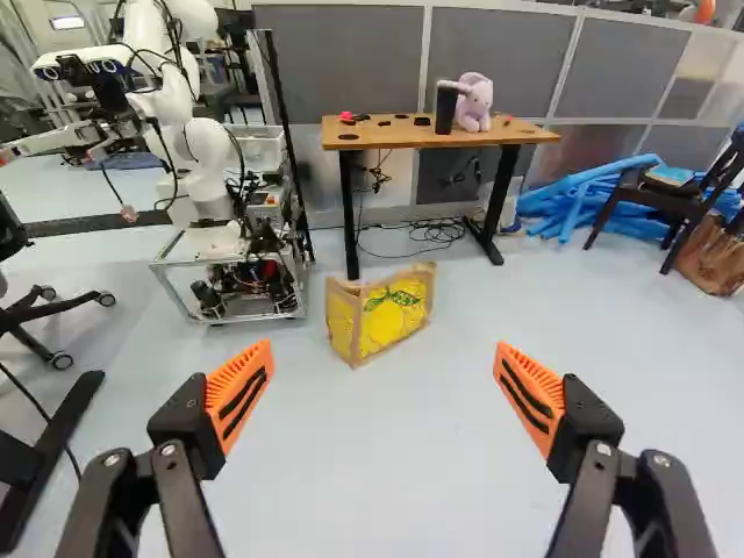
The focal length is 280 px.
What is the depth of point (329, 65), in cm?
143.7
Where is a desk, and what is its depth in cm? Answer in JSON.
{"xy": [395, 138], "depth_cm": 116.7}
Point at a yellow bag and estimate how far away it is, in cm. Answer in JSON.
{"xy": [395, 307], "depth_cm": 117.4}
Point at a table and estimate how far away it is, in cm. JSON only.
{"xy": [372, 138], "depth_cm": 116.6}
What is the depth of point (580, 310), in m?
1.386
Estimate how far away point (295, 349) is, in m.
1.212
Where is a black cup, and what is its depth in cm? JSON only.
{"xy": [444, 111], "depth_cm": 116.7}
